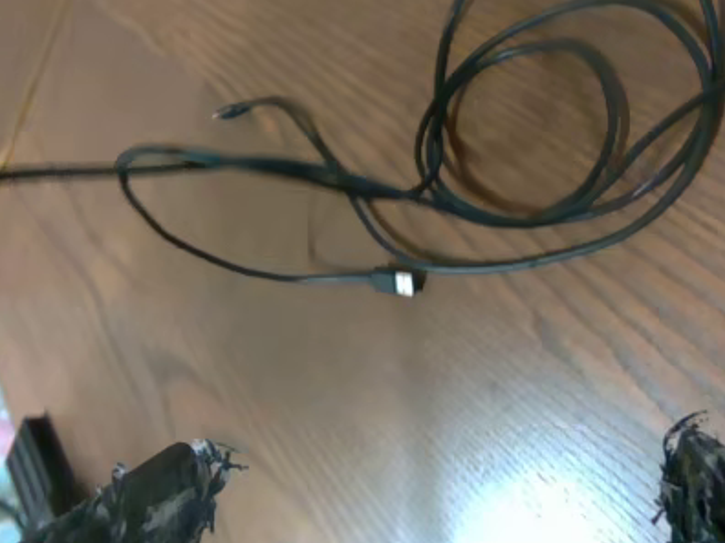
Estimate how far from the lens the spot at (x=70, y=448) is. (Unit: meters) I'd estimate 0.606 meters.
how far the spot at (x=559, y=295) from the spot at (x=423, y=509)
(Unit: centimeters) Best guess: 13.9 centimeters.
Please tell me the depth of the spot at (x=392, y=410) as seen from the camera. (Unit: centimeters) Looks like 34.6 centimeters.
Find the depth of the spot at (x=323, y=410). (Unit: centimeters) Roughly 38.3 centimeters from the viewpoint.
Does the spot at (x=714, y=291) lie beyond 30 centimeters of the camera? no
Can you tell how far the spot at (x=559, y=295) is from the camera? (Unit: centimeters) The depth is 28.7 centimeters.
